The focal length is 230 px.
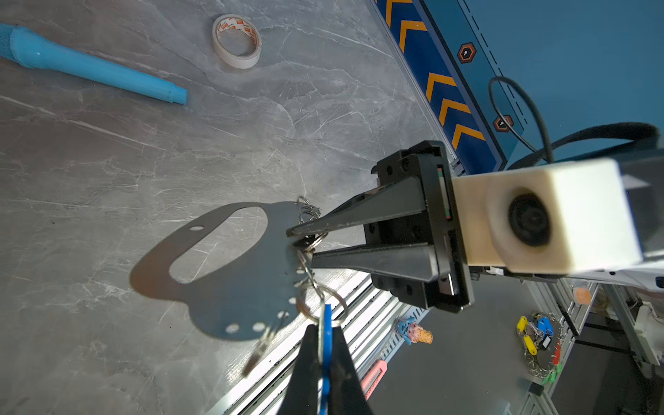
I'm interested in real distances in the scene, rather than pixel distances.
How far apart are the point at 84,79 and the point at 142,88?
3.46 inches

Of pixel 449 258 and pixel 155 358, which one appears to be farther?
pixel 155 358

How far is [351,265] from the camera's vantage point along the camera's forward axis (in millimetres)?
137

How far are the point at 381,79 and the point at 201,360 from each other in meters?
0.691

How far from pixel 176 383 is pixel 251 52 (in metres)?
0.574

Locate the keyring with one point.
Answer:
(230, 287)

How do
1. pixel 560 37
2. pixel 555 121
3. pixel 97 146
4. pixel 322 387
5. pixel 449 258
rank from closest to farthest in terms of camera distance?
pixel 322 387 < pixel 449 258 < pixel 97 146 < pixel 560 37 < pixel 555 121

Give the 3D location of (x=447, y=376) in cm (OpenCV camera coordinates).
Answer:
(28.9, 37.7, 54.3)

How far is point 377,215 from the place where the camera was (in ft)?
0.449

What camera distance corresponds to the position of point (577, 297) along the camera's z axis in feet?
2.599

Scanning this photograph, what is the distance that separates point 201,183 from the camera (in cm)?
41.5

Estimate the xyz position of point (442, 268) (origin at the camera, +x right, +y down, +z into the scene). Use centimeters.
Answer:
(7.0, 3.6, 13.7)

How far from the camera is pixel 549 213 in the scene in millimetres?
78

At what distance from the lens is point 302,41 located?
1.784ft

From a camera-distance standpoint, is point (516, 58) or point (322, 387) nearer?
point (322, 387)

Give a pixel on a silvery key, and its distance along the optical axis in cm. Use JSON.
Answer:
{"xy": [256, 353], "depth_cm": 40.5}

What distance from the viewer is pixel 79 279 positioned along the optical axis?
0.334 meters

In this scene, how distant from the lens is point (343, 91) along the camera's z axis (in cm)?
56.5

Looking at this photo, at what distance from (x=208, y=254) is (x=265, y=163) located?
18.8 centimetres
